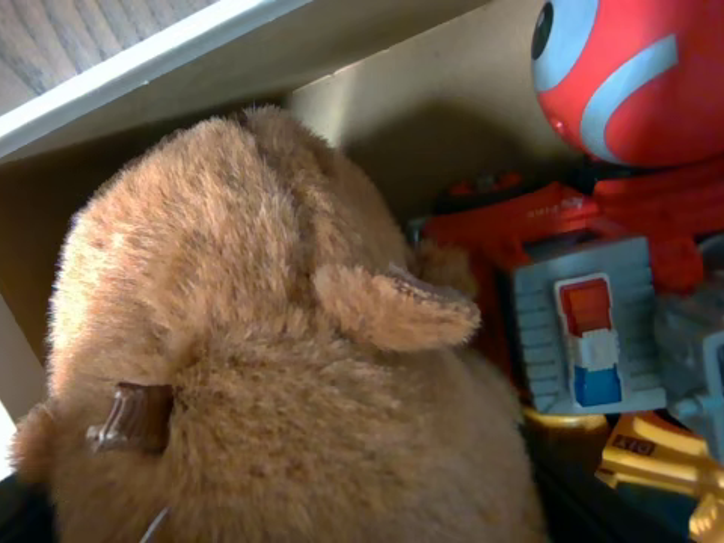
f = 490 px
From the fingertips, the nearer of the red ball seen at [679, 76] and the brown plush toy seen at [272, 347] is the brown plush toy.
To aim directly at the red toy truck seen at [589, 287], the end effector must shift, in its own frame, up.
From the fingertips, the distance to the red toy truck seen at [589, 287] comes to 6.5 cm.
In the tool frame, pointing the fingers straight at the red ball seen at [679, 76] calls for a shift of 7.3 cm to the right and 6.6 cm up.
